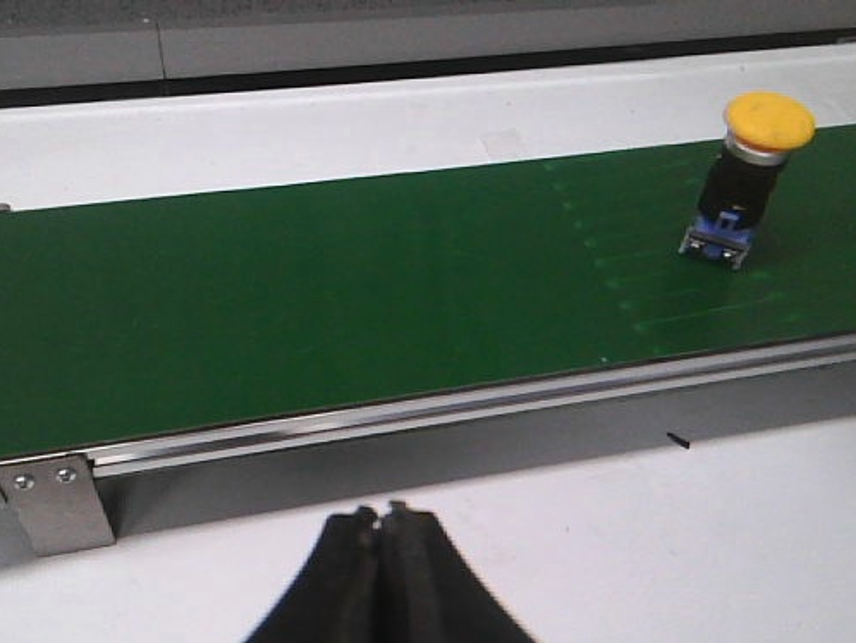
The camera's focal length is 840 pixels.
the yellow button z-depth:
36.4 cm
the green conveyor belt z-depth:
36.7 cm
object width the yellow button:
3.6 cm
